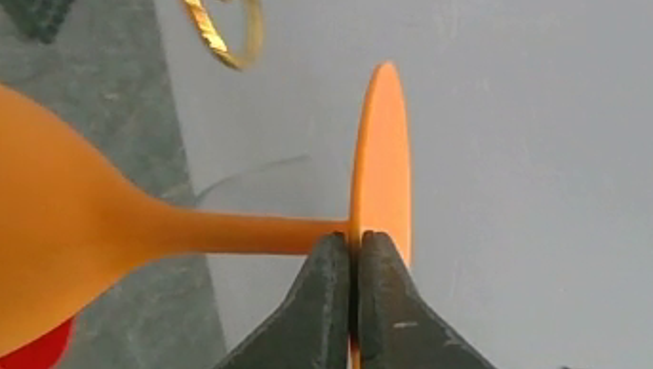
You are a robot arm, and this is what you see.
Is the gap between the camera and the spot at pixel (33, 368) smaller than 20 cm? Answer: no
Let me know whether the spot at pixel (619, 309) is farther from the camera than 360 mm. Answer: yes
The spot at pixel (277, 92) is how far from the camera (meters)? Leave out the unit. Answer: 0.948
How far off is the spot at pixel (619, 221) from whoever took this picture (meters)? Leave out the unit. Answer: 0.831
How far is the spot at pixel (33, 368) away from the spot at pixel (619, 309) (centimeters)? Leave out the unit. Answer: 61.9
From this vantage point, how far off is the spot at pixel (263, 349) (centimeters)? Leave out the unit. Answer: 9.0
